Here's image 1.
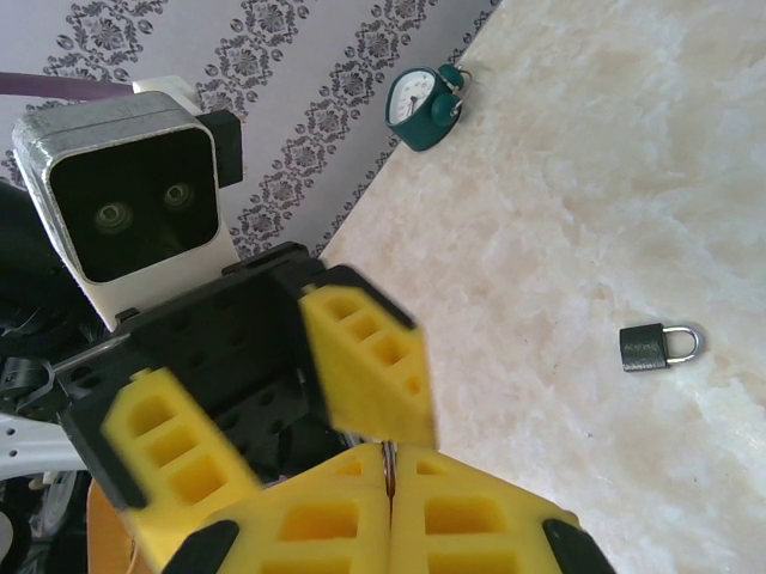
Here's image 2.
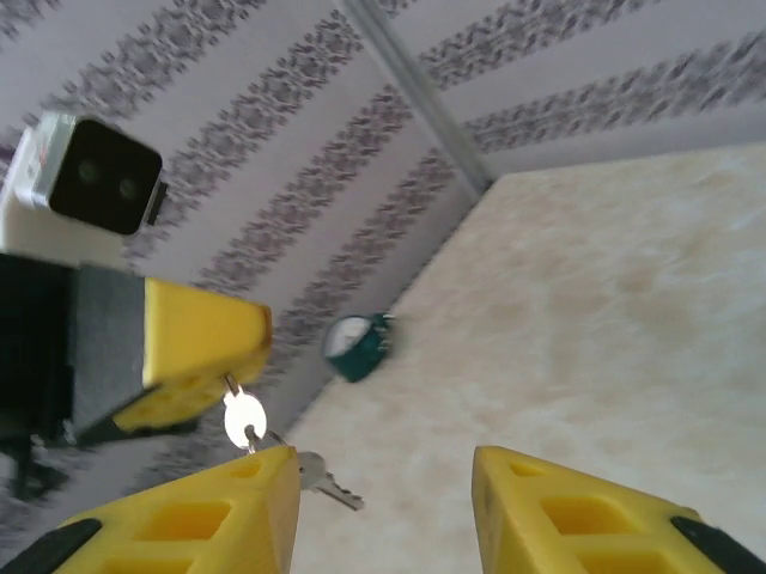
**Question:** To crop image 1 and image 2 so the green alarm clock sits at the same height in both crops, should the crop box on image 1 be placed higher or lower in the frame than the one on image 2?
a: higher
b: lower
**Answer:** a

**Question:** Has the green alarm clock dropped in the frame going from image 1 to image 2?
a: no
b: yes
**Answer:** b

